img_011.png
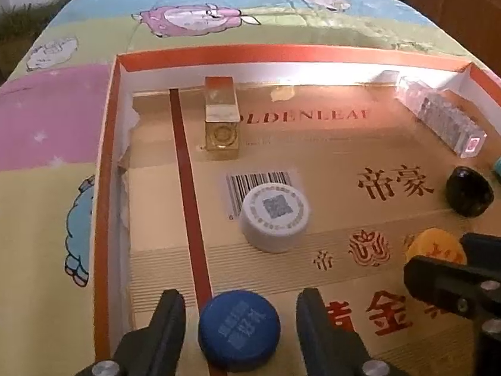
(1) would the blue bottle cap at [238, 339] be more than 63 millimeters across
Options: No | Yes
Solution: No
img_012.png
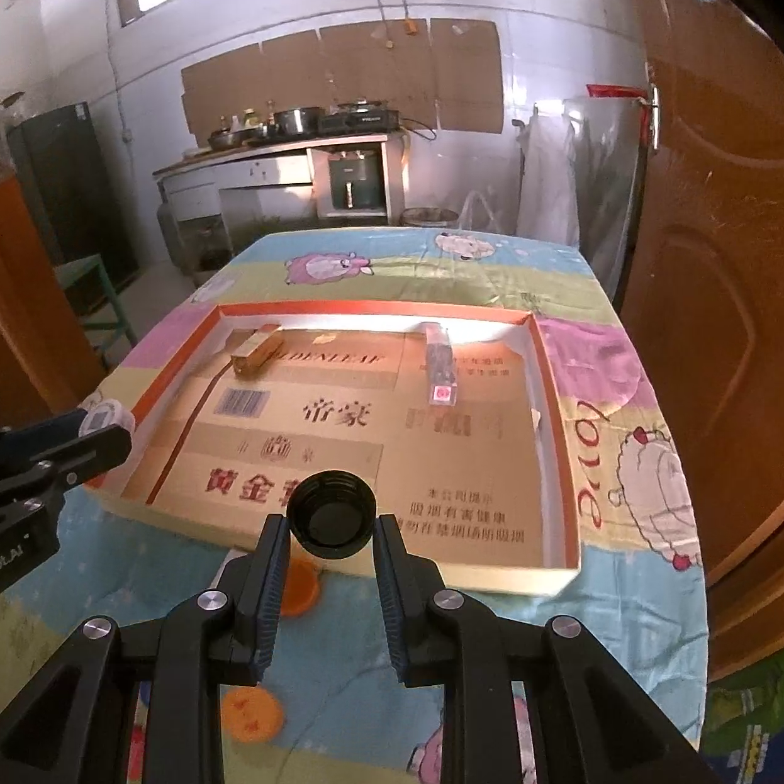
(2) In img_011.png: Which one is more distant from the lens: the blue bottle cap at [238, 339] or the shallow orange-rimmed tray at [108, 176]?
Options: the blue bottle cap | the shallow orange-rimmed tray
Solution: the shallow orange-rimmed tray
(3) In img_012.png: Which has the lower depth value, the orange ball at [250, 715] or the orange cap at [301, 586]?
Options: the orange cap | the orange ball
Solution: the orange ball
